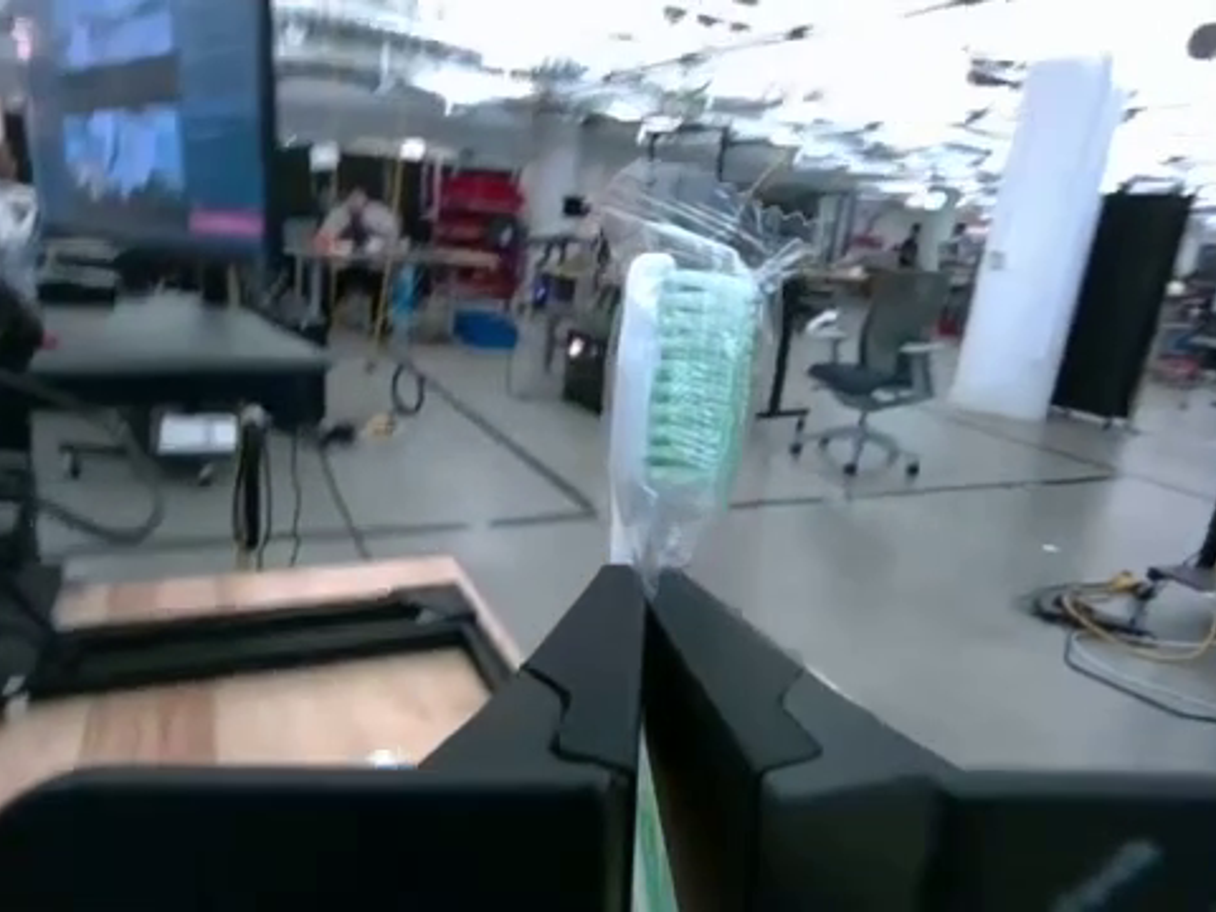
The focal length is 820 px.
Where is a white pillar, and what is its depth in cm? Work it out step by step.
Pixel: (1047, 211)
Edges: (995, 413), (1084, 59)
Size in pixels = sqrt((1084 - 995)**2 + (413 - 59)**2) = 365 px
True size ~ 212.8 cm
Distance = focal length * true size / size in pixels = 820 * 212.8 / 365 = 478.1 cm
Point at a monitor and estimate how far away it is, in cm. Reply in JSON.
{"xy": [150, 130], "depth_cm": 95.0}
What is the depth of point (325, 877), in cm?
3.6
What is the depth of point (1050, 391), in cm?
528.3
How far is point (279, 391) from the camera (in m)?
1.07
